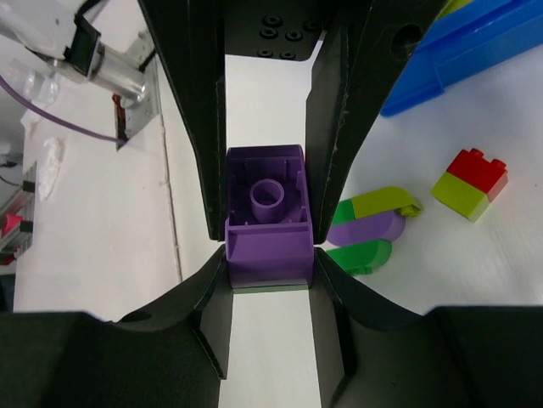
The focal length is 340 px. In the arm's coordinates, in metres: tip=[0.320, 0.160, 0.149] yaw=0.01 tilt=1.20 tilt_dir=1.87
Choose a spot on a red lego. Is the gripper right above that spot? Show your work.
Red lego: pixel (487, 176)
Spot straight below the gripper: (390, 272)
Error right in the image: about 0.081 m
Error up in the image: about 0.059 m
Image right, in the arm's axes = (cos(yaw), sin(yaw)) = (cos(0.01), sin(0.01)) = (1.000, 0.010)
Image up, in the arm's axes = (-sin(yaw), cos(yaw)) = (-0.010, 1.000)
Move = error right * image right + error up * image up = 0.081 * (1.000, 0.010) + 0.059 * (-0.010, 1.000) = (0.080, 0.060) m
Goal = tip + move = (0.320, 0.160) + (0.080, 0.060) = (0.400, 0.220) m
Distance to move = sqrt(0.080^2 + 0.060^2) = 0.100 m
Lined up (within 0.02 m)? 0.100 >= 0.02, so no
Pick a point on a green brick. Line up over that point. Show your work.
Green brick: pixel (359, 258)
Spot straight below the gripper: (390, 272)
Error right in the image: about -0.015 m
Error up in the image: about 0.010 m
Image right, in the arm's axes = (cos(yaw), sin(yaw)) = (cos(0.01), sin(0.01)) = (1.000, 0.010)
Image up, in the arm's axes = (-sin(yaw), cos(yaw)) = (-0.010, 1.000)
Move = error right * image right + error up * image up = -0.015 * (1.000, 0.010) + 0.010 * (-0.010, 1.000) = (-0.015, 0.010) m
Goal = tip + move = (0.320, 0.160) + (-0.015, 0.010) = (0.305, 0.170) m
Distance to move = sqrt((-0.015)^2 + 0.010^2) = 0.018 m
Lined up to begin with (within 0.02 m)? 0.018 < 0.02, so yes
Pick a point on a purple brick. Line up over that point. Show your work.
Purple brick: pixel (268, 227)
Spot straight below the gripper: (390, 272)
Error right in the image: about 0.016 m, ignoring height (the point only appears left of the landing spot because of the viewpoint)
Error up in the image: about 0.008 m
Image right, in the arm's axes = (cos(yaw), sin(yaw)) = (cos(0.01), sin(0.01)) = (1.000, 0.010)
Image up, in the arm's axes = (-sin(yaw), cos(yaw)) = (-0.010, 1.000)
Move = error right * image right + error up * image up = 0.016 * (1.000, 0.010) + 0.008 * (-0.010, 1.000) = (0.016, 0.008) m
Goal = tip + move = (0.320, 0.160) + (0.016, 0.008) = (0.336, 0.168) m
Distance to move = sqrt(0.016^2 + 0.008^2) = 0.018 m
Lined up to begin with (within 0.02 m)? 0.018 < 0.02, so yes
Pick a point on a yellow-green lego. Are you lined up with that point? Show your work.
Yellow-green lego: pixel (451, 190)
Spot straight below the gripper: (390, 272)
Error right in the image: about 0.059 m
Error up in the image: about 0.053 m
Image right, in the arm's axes = (cos(yaw), sin(yaw)) = (cos(0.01), sin(0.01)) = (1.000, 0.010)
Image up, in the arm's axes = (-sin(yaw), cos(yaw)) = (-0.010, 1.000)
Move = error right * image right + error up * image up = 0.059 * (1.000, 0.010) + 0.053 * (-0.010, 1.000) = (0.058, 0.054) m
Goal = tip + move = (0.320, 0.160) + (0.058, 0.054) = (0.378, 0.214) m
Distance to move = sqrt(0.058^2 + 0.054^2) = 0.079 m
Lined up (within 0.02 m)? 0.079 >= 0.02, so no
